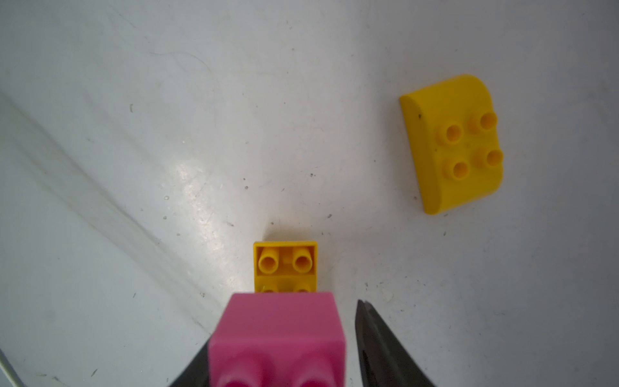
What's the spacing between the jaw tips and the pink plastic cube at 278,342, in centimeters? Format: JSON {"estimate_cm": 5.1}
